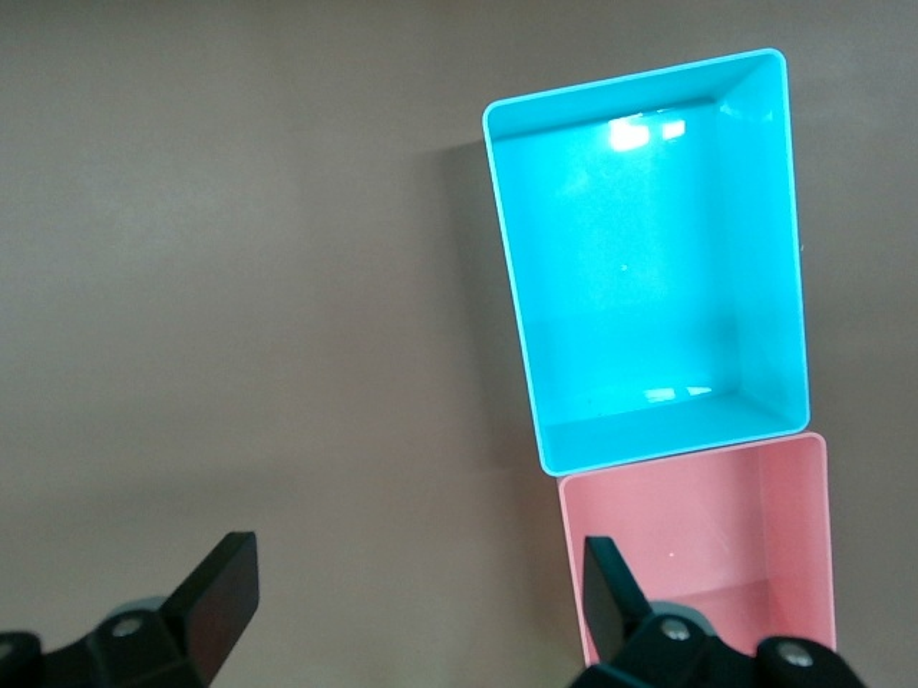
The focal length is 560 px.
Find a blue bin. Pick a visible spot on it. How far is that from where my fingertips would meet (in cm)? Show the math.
Where the fingertips would meet: pixel (425, 548), depth ~ 16.4 cm
Blue bin: pixel (646, 185), depth ~ 54.5 cm
Forward = object depth - fingertip depth = 54.5 - 16.4 = 38.1 cm
Right of the fingertips ~ 19.2 cm
Down from the fingertips ~ -21.8 cm
Total distance = sqrt(forward**2 + right**2 + down**2) = sqrt(38.1**2 + 19.2**2 + (-21.8)**2) = 47.9 cm
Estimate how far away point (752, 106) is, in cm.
47.7
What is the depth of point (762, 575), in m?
0.63
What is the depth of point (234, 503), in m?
0.60
